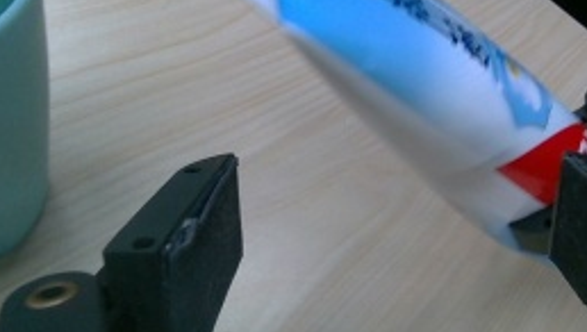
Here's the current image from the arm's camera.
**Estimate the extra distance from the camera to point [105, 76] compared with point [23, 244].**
5.4 centimetres

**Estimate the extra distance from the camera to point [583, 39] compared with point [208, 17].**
12.6 centimetres

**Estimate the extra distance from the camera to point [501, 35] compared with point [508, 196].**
24.3 centimetres

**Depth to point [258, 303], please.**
19.8 centimetres

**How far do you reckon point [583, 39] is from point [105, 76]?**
39.5 centimetres

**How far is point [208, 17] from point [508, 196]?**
21.0 centimetres

